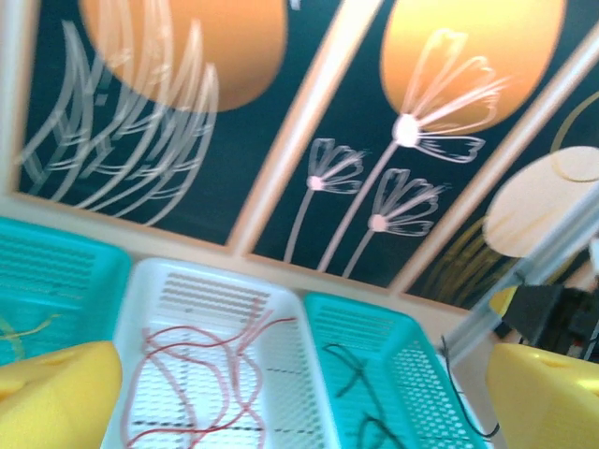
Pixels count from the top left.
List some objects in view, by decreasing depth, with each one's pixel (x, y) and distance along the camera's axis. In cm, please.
- teal plastic basket: [387, 386]; 69.1 cm
- yellow cable: [556, 145]; 63.0 cm
- red cable: [235, 346]; 60.7 cm
- teal plastic basket: [78, 282]; 52.2 cm
- white plastic basket: [291, 403]; 51.2 cm

